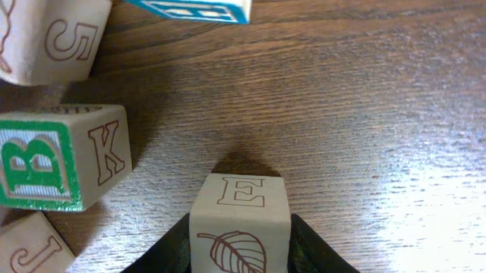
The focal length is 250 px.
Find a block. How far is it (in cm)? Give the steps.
Pixel: (240, 224)
Opposite edges: (190, 223), (290, 223)
Size in the image = 290 - 190 = 100 px
Real size ~ 3.1 cm
Distance = focal length * real size / size in the image = 250 * 3.1 / 100 = 7.8 cm
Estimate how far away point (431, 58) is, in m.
0.084
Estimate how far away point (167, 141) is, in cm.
10.1
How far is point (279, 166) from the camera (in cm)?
10.0
